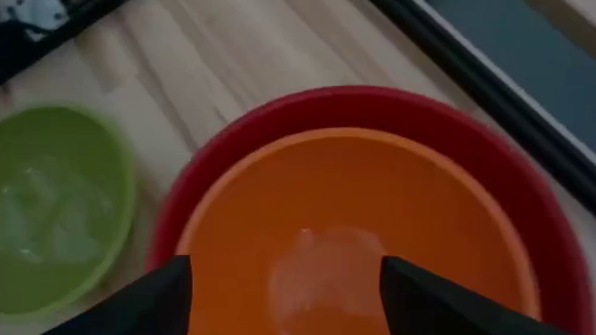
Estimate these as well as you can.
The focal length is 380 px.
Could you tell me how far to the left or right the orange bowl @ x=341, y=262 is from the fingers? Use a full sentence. The arm's lateral step to align the jaws with the orange bowl @ x=341, y=262 is 2.6 in to the right.
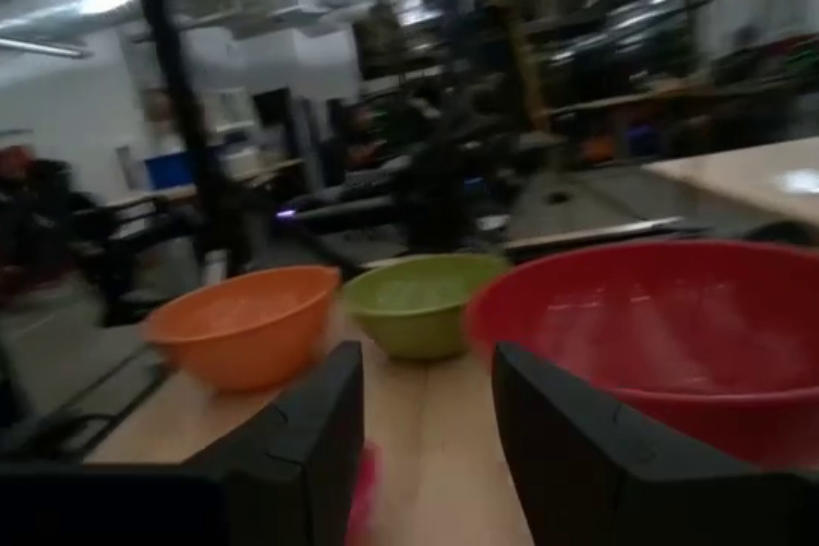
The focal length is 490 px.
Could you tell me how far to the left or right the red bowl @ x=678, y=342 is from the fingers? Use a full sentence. The arm's lateral step to align the jaws with the red bowl @ x=678, y=342 is 9.1 in to the right.
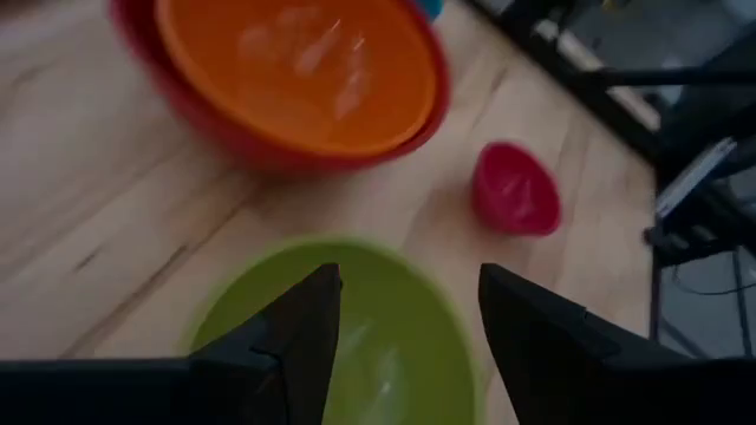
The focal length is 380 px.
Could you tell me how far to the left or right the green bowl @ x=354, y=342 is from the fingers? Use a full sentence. The arm's lateral step to align the jaws with the green bowl @ x=354, y=342 is 1.2 in to the left.
